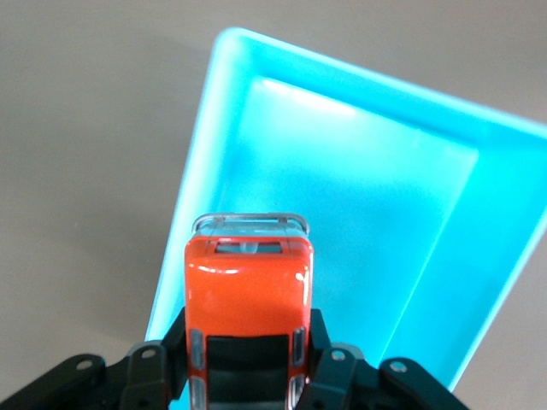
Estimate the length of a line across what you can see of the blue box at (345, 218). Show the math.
Actual size ≈ 24.8 cm
Opposite edges: (182, 181), (525, 260)
Size in pixels = sqrt((525 - 182)^2 + (260 - 181)^2) = 352 px
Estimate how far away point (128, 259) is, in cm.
36.0
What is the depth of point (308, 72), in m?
0.245
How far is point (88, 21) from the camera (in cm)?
30.5
